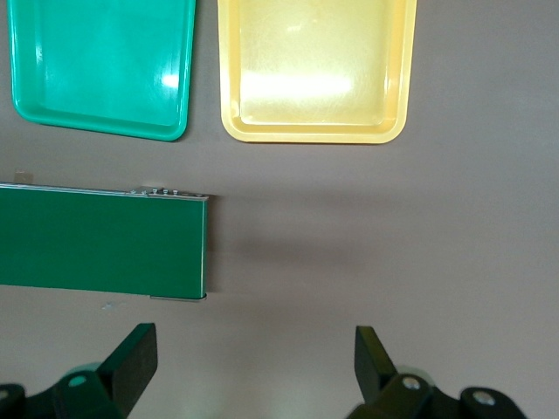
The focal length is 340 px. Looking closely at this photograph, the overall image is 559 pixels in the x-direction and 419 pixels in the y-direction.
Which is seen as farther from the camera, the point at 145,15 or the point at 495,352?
the point at 495,352

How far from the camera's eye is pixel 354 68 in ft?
1.610

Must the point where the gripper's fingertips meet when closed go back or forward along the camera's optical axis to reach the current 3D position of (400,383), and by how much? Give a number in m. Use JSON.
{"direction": "back", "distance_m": 0.060}

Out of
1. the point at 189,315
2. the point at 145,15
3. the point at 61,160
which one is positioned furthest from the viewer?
the point at 189,315

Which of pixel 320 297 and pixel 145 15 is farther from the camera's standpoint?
pixel 320 297

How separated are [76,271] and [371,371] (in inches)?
19.89

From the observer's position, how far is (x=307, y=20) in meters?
0.476

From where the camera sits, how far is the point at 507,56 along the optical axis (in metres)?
0.485

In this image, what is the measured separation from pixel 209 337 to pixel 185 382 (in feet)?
0.355

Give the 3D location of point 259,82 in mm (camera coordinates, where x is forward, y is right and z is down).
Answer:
(497, -32, -189)

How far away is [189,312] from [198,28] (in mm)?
454

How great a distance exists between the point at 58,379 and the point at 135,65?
580mm

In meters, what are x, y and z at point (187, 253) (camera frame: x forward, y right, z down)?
(0.489, -0.137, 0.062)

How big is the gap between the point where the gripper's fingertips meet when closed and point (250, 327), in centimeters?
45.7

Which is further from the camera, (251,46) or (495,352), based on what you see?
(495,352)

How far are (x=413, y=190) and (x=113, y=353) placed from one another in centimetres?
49.9

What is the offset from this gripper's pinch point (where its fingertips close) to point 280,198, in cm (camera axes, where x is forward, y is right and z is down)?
(37.5, 0.9, -7.9)

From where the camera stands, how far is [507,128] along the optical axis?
510 millimetres

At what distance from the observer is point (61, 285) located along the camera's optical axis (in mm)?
501

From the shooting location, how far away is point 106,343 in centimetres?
60.6

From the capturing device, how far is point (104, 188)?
0.539 m

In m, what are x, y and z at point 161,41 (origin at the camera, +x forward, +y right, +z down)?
(0.486, -0.175, -0.246)

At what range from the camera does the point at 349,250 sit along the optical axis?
55.8 cm

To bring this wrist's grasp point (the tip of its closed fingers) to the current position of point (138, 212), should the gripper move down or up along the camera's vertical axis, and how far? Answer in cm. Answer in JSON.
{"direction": "up", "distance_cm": 5.7}

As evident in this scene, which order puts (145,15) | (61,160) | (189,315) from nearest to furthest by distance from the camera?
(145,15) < (61,160) < (189,315)

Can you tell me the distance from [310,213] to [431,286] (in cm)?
24.4

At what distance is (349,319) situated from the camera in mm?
587
